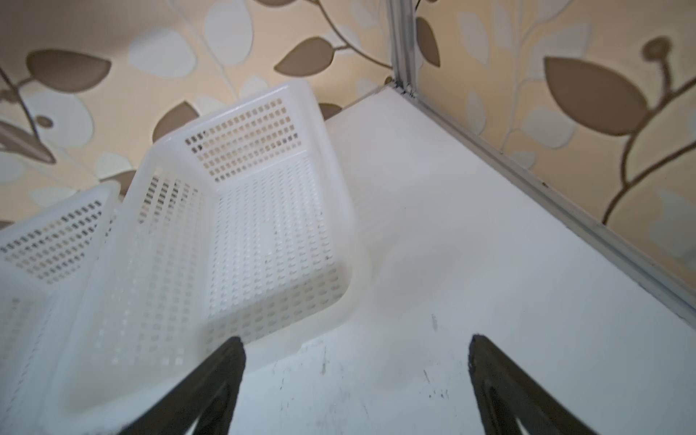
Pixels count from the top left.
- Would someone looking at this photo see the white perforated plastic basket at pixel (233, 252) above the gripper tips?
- Yes
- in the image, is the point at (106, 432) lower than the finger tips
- Yes
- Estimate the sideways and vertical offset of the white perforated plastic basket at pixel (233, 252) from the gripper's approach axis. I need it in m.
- 0.171 meters left; 0.117 meters down
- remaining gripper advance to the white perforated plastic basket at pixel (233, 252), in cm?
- Roughly 22.3 centimeters
